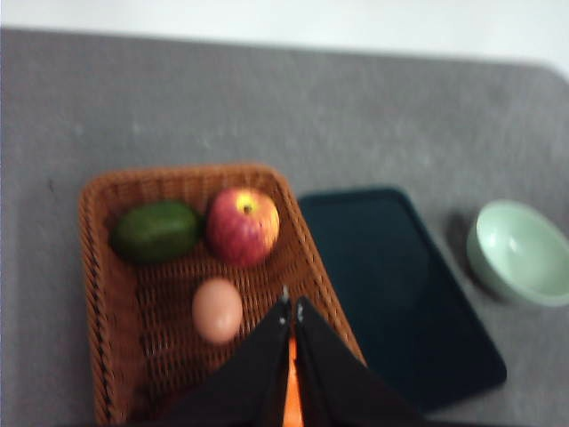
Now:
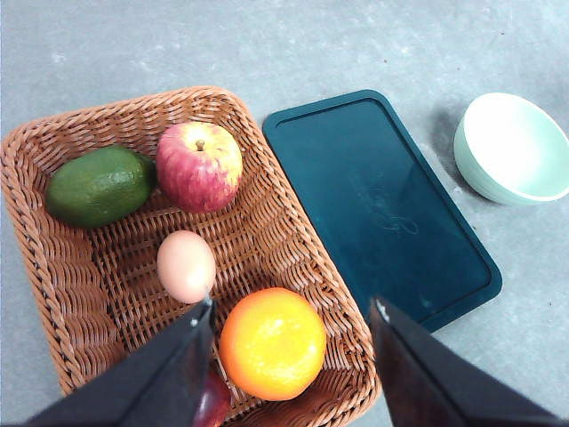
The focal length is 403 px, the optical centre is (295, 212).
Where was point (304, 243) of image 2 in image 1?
[325, 305]
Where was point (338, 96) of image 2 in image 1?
[365, 189]
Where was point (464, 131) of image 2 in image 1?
[476, 230]
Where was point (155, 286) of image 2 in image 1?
[184, 326]
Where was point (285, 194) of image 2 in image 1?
[313, 260]
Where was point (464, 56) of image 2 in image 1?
[479, 171]
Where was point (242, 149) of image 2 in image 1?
[280, 218]
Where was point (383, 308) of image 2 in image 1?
on the gripper
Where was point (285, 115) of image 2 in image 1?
[318, 199]
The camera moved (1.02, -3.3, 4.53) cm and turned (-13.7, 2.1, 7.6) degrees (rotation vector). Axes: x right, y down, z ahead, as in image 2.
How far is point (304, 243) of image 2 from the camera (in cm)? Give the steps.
Match in image 1: (325, 305)
Lens distortion: small
Without the rotation = (325, 305) rotated by (13.7, -2.1, -7.6) degrees = (315, 204)
Shift in y = 204 − 243 = -39 px
Pixels from centre = 204 − 212 = -8 px
Depth = (focal length × move down − pixels from centre × move ahead) ÷ shift = (403 × (-3.3) − (-8) × 4.53) ÷ (-39) = (-1329.9 − (-36.24)) ÷ (-39) = -1293.66 ÷ (-39) = 33.2 cm
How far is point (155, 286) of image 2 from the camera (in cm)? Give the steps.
Match in image 1: (184, 326)
Lens distortion: small
Without the rotation = (184, 326) rotated by (13.7, -2.1, -7.6) degrees = (182, 242)
Shift in y = 242 − 286 = -44 px
Pixels from centre = 242 − 212 = 30 px
Depth = (focal length × move down − pixels from centre × move ahead) ÷ shift = (403 × (-3.3) − 30 × 4.53) ÷ (-44) = (-1329.9 − 135.9) ÷ (-44) = -1465.8 ÷ (-44) = 33.3 cm
